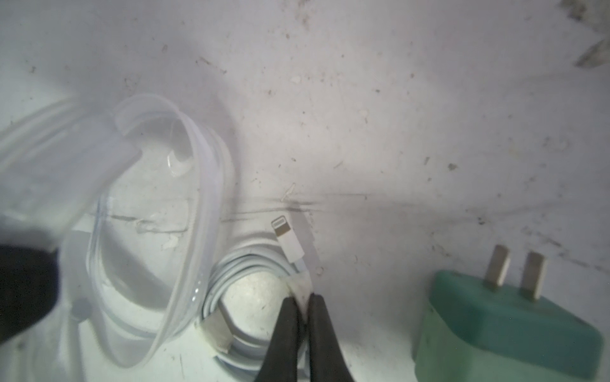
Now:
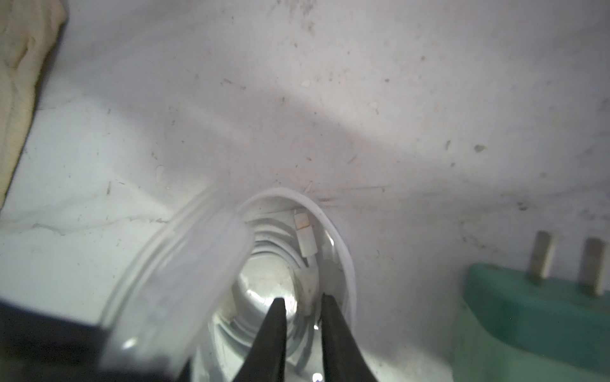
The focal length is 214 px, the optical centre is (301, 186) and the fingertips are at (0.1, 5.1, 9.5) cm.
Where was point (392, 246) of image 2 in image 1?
[370, 252]
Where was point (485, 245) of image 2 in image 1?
[449, 254]
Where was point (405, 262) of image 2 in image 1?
[380, 267]
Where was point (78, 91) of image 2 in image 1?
out of view
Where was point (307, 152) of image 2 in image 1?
[292, 152]
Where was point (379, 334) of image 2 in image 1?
[352, 336]
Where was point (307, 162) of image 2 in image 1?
[291, 163]
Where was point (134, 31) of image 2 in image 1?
out of view
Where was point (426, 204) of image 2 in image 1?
[403, 214]
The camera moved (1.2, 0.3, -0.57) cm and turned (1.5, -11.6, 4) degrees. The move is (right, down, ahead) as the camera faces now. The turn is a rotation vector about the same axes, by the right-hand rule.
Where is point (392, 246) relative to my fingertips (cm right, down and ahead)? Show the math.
Same point in image 1: (370, 252)
Lens distortion: small
Corrected for the turn = (370, 252) rotated by (-1.5, 11.6, -4) degrees = (428, 258)
Disparity in x = 428 − 392 = 36 px
Pixels from centre = 428 − 301 = 127 px
Depth = (focal length × move right − pixels from centre × move ahead) ÷ disparity = (214 × 1.2 − 127 × (-0.57)) ÷ 36 = (256.8 − (-72.39)) ÷ 36 = 329.19 ÷ 36 = 9.1 cm
Right of the camera ≈ 3.9 cm
Down from the camera ≈ 2.4 cm
From the fingertips = (right, down, depth) − fingertips = (3.9, 2.4, 9.1) − (0.1, 5.1, 9.5) = (3.8, -2.7, -0.4) cm
If I closed now, would that point be between the fingertips? no
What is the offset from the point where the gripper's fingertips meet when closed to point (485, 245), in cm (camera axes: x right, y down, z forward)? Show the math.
Same point in image 1: (449, 254)
Lens distortion: small
Corrected for the turn = (449, 254) rotated by (-1.5, 11.6, -4) degrees = (533, 260)
Disparity in x = 533 − 485 = 48 px
Pixels from centre = 533 − 301 = 232 px
Depth = (focal length × move right − pixels from centre × move ahead) ÷ disparity = (214 × 1.2 − 232 × (-0.57)) ÷ 48 = (256.8 − (-132.24)) ÷ 48 = 389.04 ÷ 48 = 8.1 cm
Right of the camera = (x − centre x) × depth ÷ focal length = (485 − 301) × 8.1 ÷ 214 = 7.0 cm
Down from the camera = (y − centre y) × depth ÷ focal length = (245 − 186) × 8.1 ÷ 214 = 2.2 cm
From the fingertips = (right, down, depth) − fingertips = (7.0, 2.2, 8.1) − (0.1, 5.1, 9.5) = (6.9, -2.9, -1.4) cm
If I closed now, would that point be between the fingertips? no
